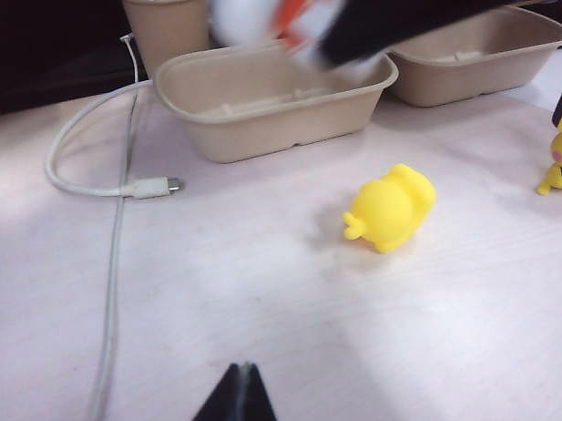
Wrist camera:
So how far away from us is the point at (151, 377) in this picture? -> 19.4 cm
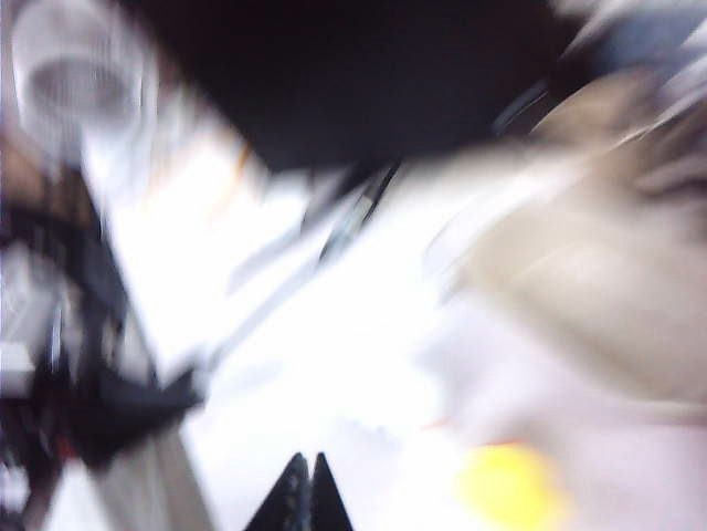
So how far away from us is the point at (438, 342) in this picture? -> 39.2 cm
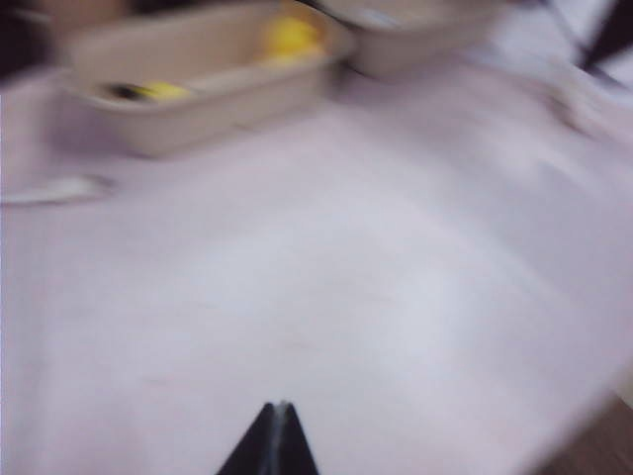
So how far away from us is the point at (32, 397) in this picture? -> 18.4 cm
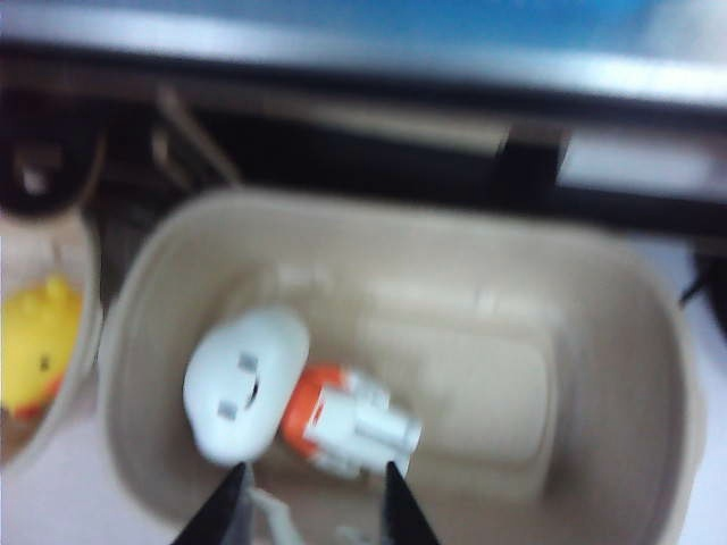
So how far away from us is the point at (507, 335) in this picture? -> 21.4 cm
